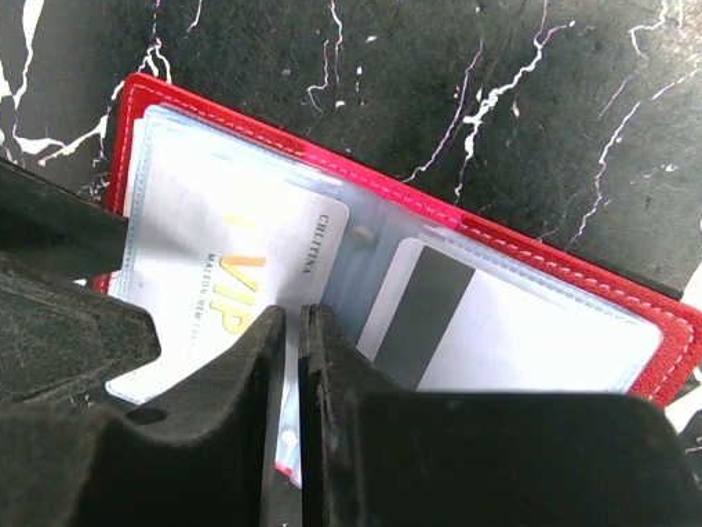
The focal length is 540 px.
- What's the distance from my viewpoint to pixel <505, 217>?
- Around 128 millimetres.
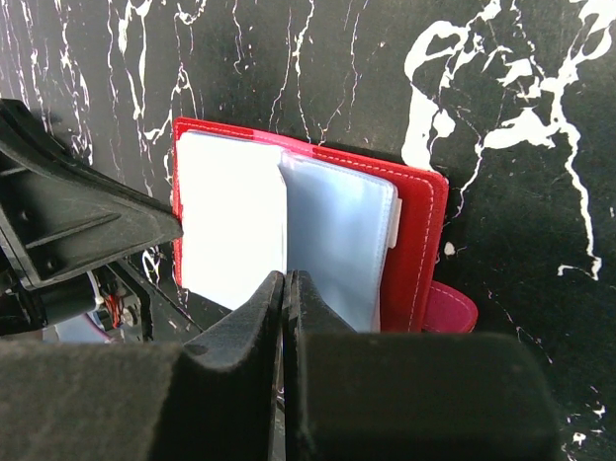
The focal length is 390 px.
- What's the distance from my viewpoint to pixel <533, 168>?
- Around 114 millimetres.
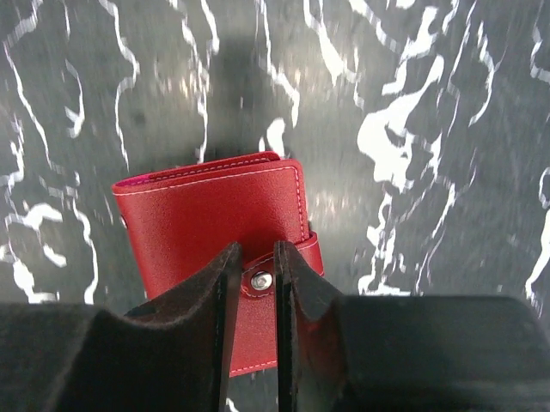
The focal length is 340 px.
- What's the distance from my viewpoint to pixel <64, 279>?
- Around 162 millimetres.
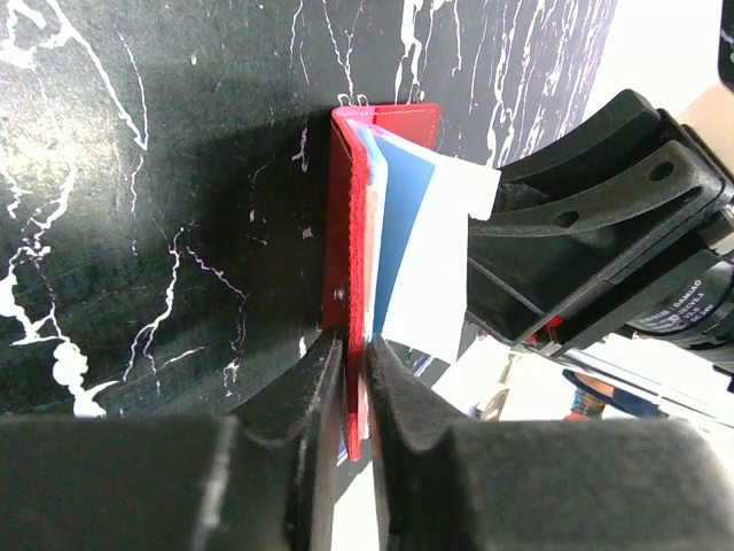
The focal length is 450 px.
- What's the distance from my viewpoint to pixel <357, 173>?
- Around 112 millimetres.
